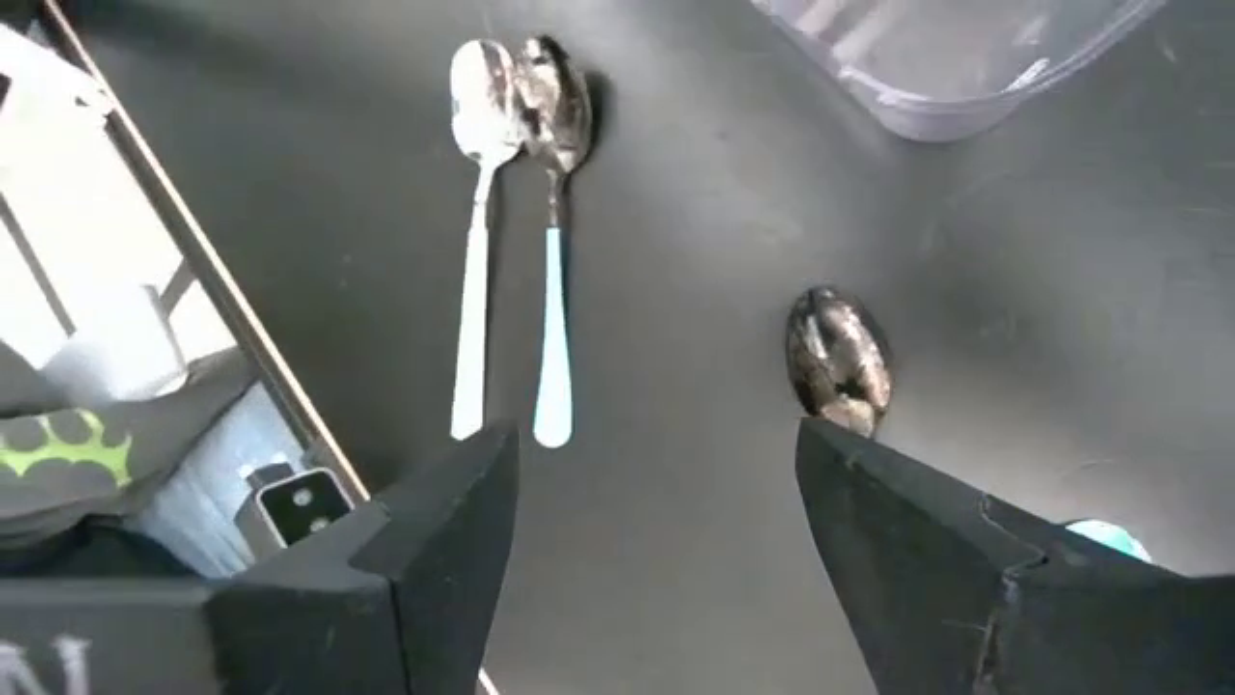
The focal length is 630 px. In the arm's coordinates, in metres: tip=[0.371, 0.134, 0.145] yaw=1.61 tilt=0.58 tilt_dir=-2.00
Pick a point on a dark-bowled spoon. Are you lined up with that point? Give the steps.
Dark-bowled spoon: at (840, 361)
Where the gripper would land: (833, 359)
Offset right in the picture ≈ 0.002 m
Offset up in the picture ≈ 0.000 m
Picture right, in the arm's axes = (cos(yaw), sin(yaw)) = (cos(1.61), sin(1.61)) = (-0.039, 0.999)
Picture up, in the arm's axes = (-sin(yaw), cos(yaw)) = (-0.999, -0.039)
Move = offset right × picture right + offset up × picture up = 0.002 × (-0.039, 0.999) + 0.000 × (-0.999, -0.039) = (0.000, 0.002) m
New position = tip + move = (0.371, 0.134) + (0.000, 0.002) = (0.371, 0.136) m
Length of the move = √(0.000² + 0.002²) = 0.002 m
Lined up (within 0.02 m)? 0.002 < 0.02, so yes
